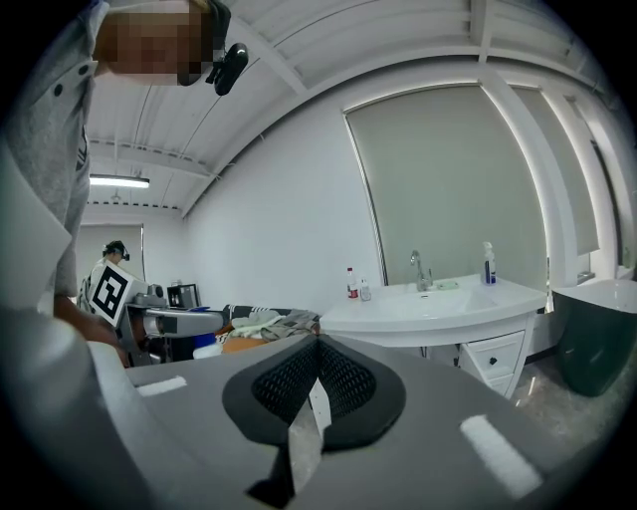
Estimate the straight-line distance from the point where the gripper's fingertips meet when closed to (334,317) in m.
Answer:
0.627

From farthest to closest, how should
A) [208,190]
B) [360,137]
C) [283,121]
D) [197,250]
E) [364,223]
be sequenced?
1. [197,250]
2. [208,190]
3. [283,121]
4. [360,137]
5. [364,223]

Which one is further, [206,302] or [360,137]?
[206,302]

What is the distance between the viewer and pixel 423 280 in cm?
79.7

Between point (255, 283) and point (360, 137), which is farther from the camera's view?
point (255, 283)

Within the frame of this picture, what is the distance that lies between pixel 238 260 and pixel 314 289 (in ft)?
3.798

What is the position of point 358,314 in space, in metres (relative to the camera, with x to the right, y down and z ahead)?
(0.193, 0.272, 0.681)

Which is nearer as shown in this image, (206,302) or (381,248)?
(381,248)

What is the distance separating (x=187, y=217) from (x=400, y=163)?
4.363 m

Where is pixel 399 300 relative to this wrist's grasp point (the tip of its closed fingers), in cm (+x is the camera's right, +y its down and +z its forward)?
(47.4, 19.5, 68.2)

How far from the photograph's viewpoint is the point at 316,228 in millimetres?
1242

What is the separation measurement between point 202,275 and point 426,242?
136.02 inches

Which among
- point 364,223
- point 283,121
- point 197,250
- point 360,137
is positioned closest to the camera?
point 364,223

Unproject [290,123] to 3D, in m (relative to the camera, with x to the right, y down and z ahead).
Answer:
(-0.319, -1.512, 1.346)

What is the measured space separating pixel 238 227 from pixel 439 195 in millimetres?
2138

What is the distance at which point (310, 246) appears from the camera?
1.277 metres

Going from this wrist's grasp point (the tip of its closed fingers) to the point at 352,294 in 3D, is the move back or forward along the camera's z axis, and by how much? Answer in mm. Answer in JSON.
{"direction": "forward", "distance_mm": 809}

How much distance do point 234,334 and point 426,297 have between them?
5.039ft

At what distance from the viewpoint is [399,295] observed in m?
0.864

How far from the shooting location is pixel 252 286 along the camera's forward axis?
5.544 feet

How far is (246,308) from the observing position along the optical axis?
1691 millimetres

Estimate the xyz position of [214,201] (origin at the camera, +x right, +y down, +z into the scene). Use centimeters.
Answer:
(-174.8, -93.7, 215.2)

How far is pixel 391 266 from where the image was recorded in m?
1.134

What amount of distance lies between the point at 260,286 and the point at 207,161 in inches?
85.22

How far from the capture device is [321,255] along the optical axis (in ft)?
4.018

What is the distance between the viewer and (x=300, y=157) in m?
1.299

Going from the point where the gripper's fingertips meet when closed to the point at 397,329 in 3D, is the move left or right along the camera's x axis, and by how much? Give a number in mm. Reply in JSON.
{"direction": "right", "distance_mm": 311}
